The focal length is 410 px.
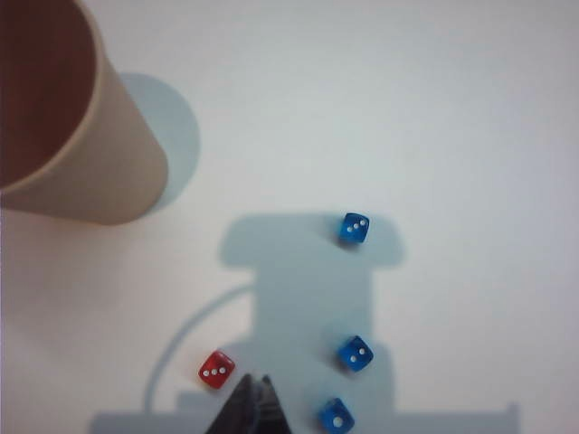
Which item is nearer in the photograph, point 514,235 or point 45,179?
point 45,179

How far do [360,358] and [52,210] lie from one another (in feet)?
0.445

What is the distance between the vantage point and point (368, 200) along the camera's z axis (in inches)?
8.19

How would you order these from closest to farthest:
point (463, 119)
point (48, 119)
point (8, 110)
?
point (8, 110) → point (48, 119) → point (463, 119)

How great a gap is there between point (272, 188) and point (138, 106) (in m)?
0.085

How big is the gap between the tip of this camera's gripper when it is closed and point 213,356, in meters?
0.097

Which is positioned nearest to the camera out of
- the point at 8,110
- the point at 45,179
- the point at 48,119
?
the point at 45,179

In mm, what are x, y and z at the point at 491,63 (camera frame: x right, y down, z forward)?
(106, -82, 223)

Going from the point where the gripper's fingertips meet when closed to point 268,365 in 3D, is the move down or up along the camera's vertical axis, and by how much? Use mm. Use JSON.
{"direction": "down", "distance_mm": 33}

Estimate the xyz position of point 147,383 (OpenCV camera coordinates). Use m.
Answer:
(-0.068, 0.077, 0.190)

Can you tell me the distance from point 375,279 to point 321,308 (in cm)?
3.0

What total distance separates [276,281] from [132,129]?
0.095m

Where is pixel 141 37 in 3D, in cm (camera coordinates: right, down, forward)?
(-8.4, -9.8, 22.7)

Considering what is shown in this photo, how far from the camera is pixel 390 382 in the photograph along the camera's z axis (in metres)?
0.190

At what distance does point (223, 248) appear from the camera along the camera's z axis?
20.3cm

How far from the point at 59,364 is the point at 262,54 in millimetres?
185

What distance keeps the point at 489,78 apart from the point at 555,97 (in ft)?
0.117

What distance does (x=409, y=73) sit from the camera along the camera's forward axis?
0.728 feet

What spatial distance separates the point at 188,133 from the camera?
0.216m

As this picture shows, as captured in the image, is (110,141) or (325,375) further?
(325,375)

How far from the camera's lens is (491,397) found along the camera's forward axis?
189 millimetres

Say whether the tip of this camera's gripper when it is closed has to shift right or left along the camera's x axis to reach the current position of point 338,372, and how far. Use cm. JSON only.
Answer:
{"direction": "right", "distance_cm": 2.9}

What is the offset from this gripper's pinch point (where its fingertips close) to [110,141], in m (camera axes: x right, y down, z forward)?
(-0.051, -0.061, 0.038)

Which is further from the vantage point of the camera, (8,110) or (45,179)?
(8,110)

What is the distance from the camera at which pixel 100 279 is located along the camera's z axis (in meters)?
0.200

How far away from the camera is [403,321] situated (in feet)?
0.643

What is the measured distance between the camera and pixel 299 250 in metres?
0.203
